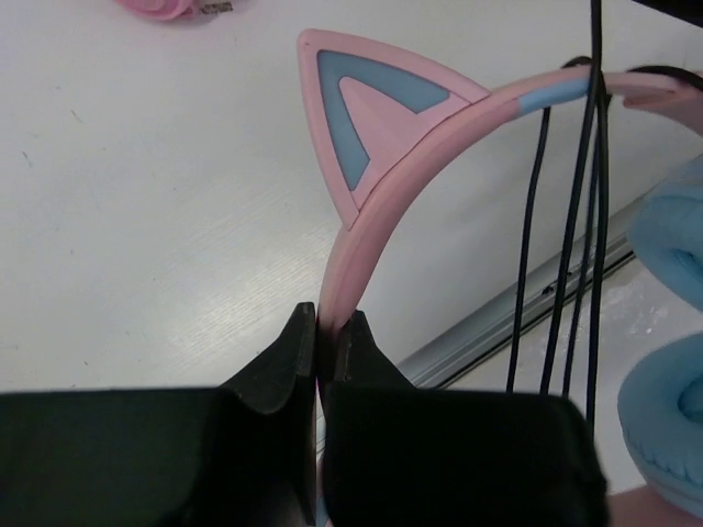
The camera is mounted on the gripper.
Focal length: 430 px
i need the depth for the spot at [281, 110]
[cm] Roughly is fine. Leave out the unit.
=> 42
i need the depth for the spot at [660, 434]
[cm] Roughly is fine. Leave out the unit.
=> 16
i need the depth for the spot at [332, 334]
[cm] Roughly is fine. Leave out the unit.
=> 13
